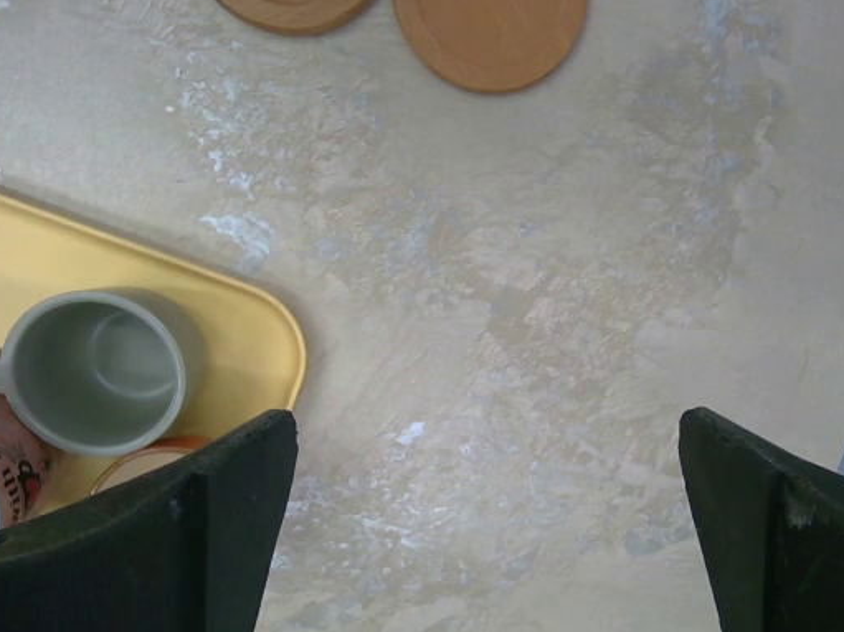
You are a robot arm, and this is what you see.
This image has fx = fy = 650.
Which half of the photo would you search to find the part of the yellow tray at column 20, row 253, right or left?
A. left B. right

A.

To move the yellow tray at column 20, row 253 toward the middle of the image, do I slide it left or right?
A. left B. right

B.

